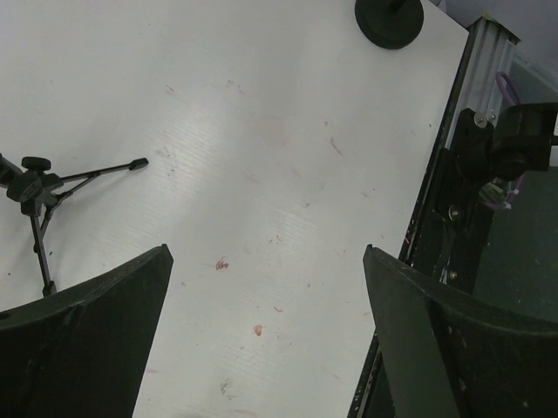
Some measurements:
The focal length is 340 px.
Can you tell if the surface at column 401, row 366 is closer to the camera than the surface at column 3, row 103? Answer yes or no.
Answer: yes
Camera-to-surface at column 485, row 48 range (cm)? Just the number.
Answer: 62.7
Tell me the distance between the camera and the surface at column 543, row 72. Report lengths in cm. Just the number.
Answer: 67.2
